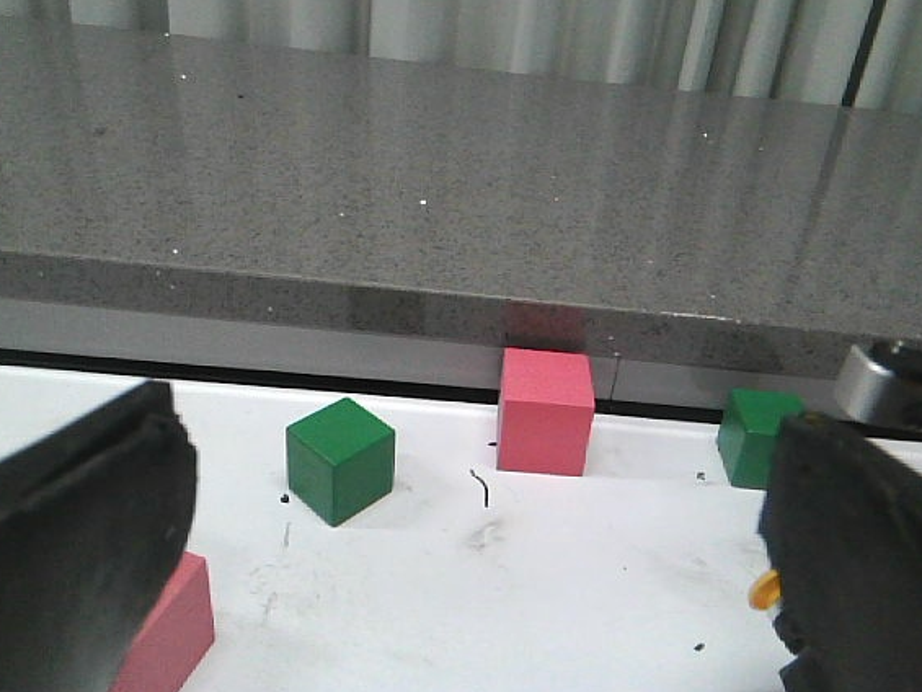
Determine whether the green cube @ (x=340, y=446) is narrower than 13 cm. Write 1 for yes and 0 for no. 1
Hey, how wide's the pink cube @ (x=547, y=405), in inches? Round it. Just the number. 2
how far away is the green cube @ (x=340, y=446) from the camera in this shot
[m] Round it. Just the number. 0.48
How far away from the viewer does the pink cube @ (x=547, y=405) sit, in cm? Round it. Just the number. 51
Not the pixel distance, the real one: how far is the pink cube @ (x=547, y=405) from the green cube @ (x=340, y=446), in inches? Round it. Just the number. 5
